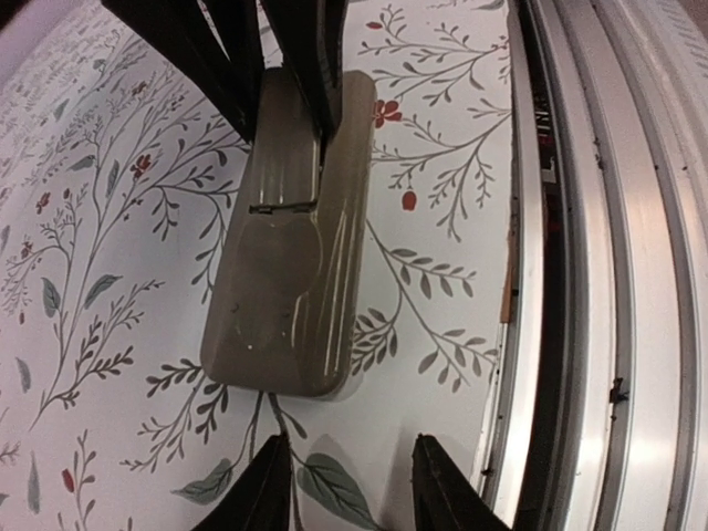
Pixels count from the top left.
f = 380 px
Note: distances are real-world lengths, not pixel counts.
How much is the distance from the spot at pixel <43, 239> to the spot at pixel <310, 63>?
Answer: 20.1 centimeters
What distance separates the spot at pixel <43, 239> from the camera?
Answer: 17.9 centimeters
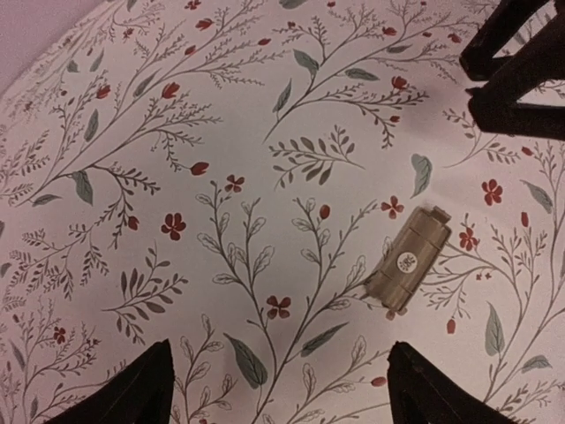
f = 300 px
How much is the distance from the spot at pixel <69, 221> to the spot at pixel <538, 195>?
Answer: 33.2 centimeters
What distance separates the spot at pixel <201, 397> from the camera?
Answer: 14.7 centimeters
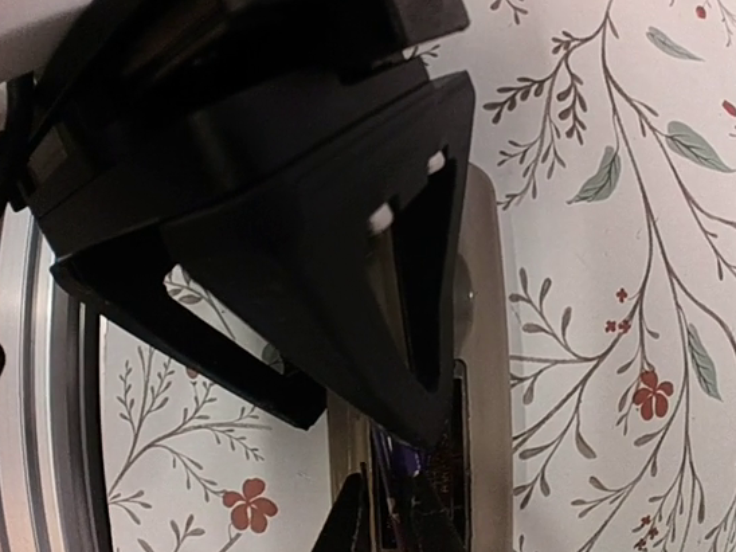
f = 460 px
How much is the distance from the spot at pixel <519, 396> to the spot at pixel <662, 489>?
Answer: 6.2 centimeters
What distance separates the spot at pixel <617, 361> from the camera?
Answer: 12.5 centimeters
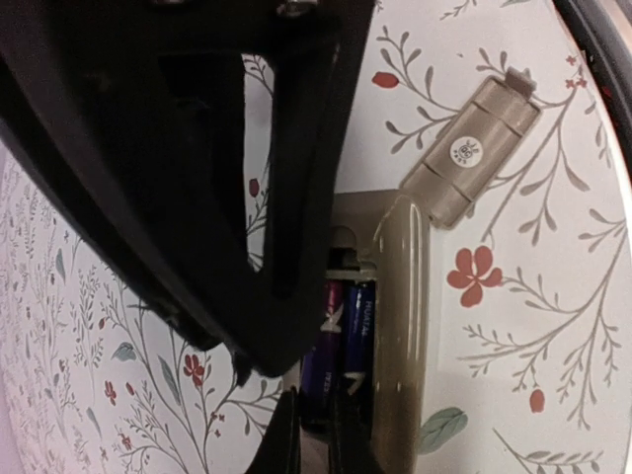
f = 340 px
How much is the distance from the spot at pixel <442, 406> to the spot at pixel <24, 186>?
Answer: 48.3 centimeters
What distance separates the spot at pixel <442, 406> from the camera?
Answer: 9.9 centimeters
